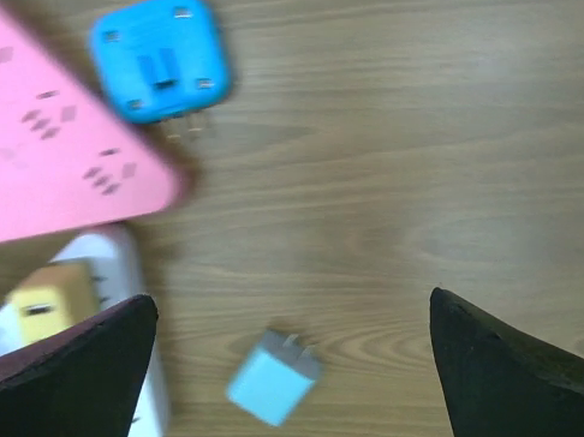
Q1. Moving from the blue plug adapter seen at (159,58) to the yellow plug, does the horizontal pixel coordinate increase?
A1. No

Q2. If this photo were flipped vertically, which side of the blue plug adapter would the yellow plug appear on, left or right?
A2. Left

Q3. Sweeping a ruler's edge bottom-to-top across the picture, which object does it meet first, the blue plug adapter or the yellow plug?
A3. The yellow plug

